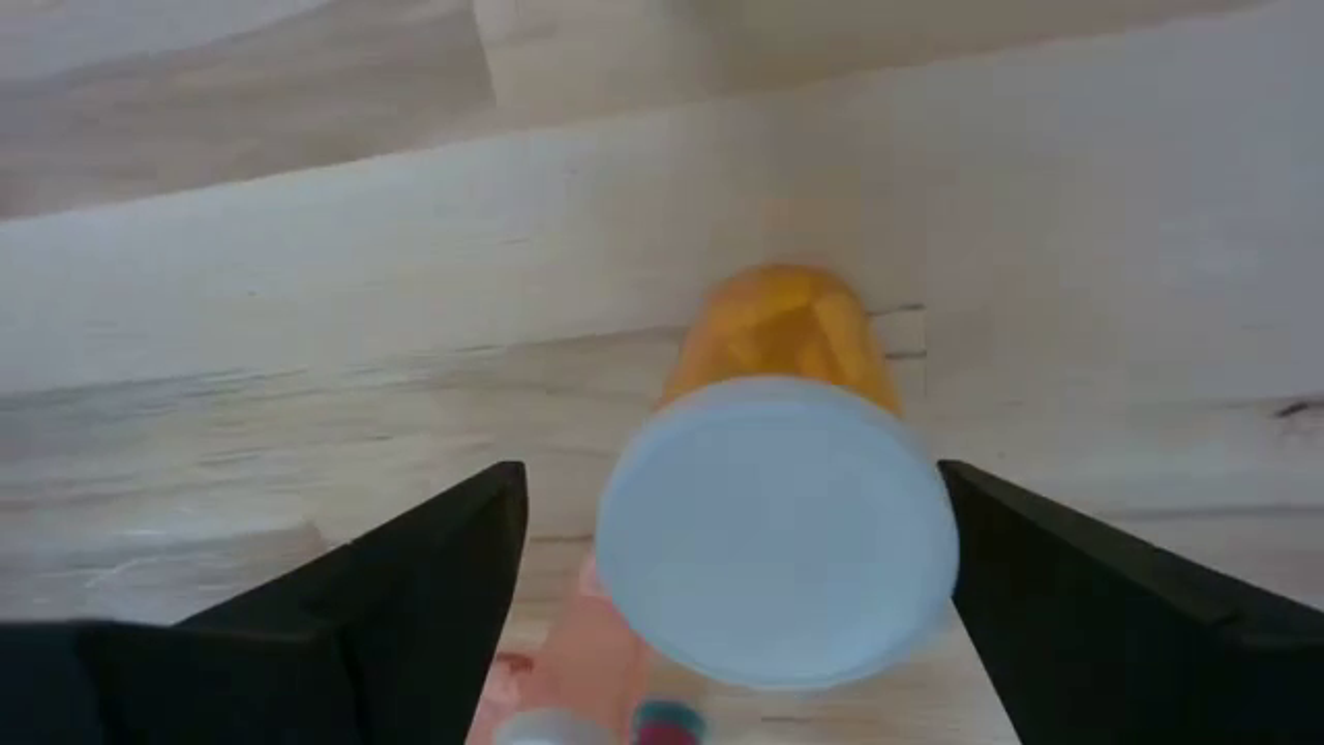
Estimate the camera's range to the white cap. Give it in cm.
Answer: 7.7 cm
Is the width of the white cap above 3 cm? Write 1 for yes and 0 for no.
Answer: 1
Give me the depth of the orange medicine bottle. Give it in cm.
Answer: 11.7 cm
